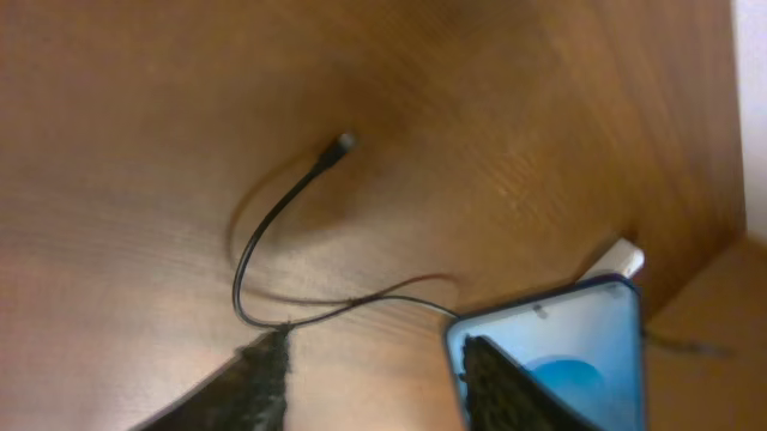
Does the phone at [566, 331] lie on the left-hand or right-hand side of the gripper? right
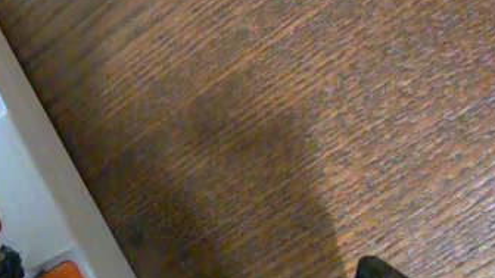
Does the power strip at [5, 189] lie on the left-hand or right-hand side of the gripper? left
